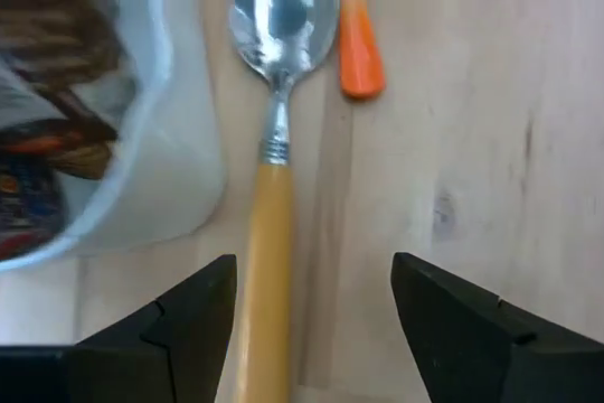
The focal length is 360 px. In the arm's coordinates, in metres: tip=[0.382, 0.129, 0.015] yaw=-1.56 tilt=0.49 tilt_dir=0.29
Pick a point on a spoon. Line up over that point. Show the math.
Spoon: pixel (283, 29)
Going straight down, the gripper lands at: (321, 264)
Error right in the picture ~ -0.011 m
Error up in the picture ~ 0.087 m
Picture right, in the arm's axes = (cos(yaw), sin(yaw)) = (cos(-1.56), sin(-1.56)) = (0.011, -1.000)
Picture up, in the arm's axes = (-sin(yaw), cos(yaw)) = (1.000, 0.011)
Move = error right * picture right + error up * picture up = -0.011 * (0.011, -1.000) + 0.087 * (1.000, 0.011) = (0.087, 0.012) m
New position = tip + move = (0.382, 0.129) + (0.087, 0.012) = (0.469, 0.141) m
Length of the move = sqrt(0.087**2 + 0.012**2) = 0.088 m
Lined up to begin with (within 0.02 m)? 0.088 >= 0.02, so no
